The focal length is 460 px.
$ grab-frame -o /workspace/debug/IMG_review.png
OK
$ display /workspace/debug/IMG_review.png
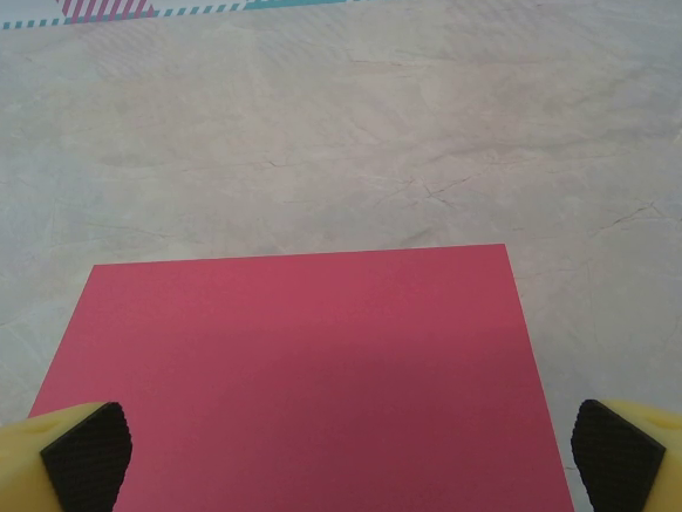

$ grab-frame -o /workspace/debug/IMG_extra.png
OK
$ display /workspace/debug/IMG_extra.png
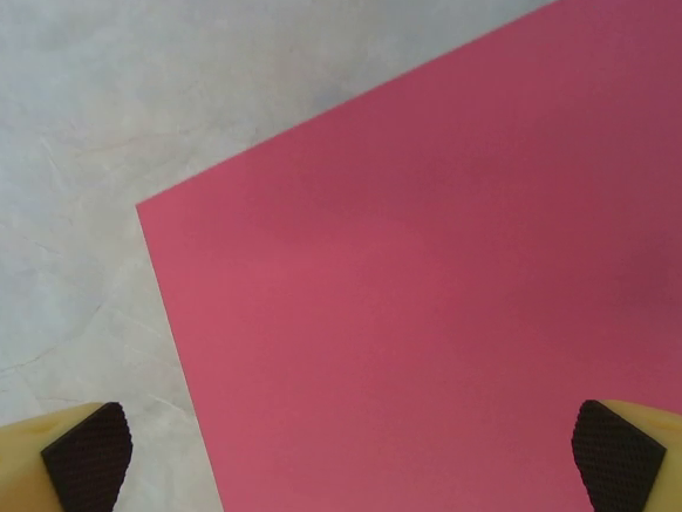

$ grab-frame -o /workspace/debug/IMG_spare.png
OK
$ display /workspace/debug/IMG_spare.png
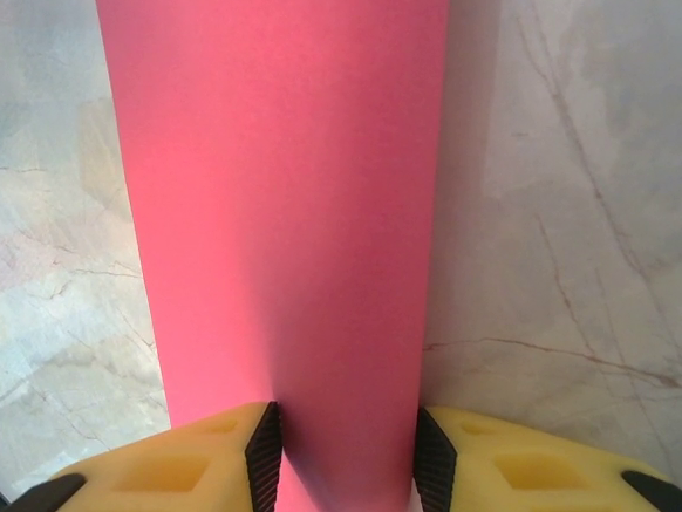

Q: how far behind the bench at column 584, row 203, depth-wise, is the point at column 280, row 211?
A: 2.2 centimetres
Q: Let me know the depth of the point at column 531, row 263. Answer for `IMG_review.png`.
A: 19.3 centimetres
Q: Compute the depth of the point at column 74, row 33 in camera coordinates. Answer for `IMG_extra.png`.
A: 17.7 centimetres
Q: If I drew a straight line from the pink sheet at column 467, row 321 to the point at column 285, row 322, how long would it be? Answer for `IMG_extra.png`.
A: 5.7 centimetres
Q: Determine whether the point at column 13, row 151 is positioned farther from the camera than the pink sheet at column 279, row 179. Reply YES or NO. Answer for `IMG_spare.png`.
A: YES
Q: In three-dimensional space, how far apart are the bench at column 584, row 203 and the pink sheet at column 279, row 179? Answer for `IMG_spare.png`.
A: 4.9 centimetres
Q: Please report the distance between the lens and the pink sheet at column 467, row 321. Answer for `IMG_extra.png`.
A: 12.9 centimetres
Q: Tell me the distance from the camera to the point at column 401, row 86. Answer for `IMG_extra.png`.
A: 13.2 centimetres
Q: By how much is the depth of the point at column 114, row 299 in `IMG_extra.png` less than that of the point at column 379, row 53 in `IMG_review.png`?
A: 13.3 centimetres
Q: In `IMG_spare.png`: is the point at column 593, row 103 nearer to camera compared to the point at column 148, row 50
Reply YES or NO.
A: YES
